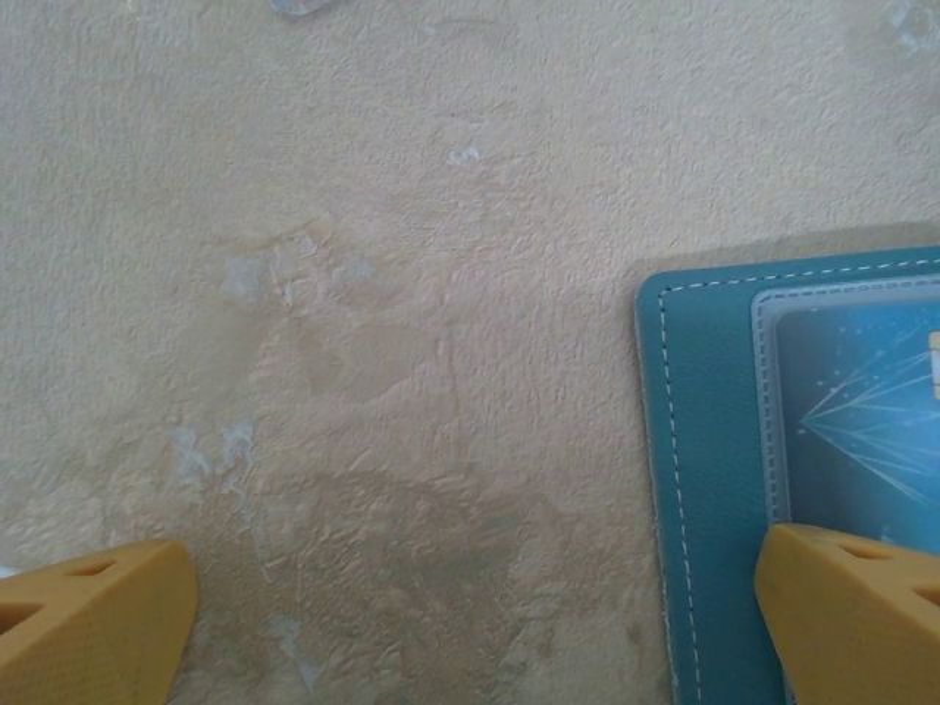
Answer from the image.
Q: Which side of the wallet is its near side to the gripper, left or right, as the camera sees it?
A: Left
Q: If the wallet were pushed directly toward the centre of the photo, which way would it move in the image, right or left?
A: Left
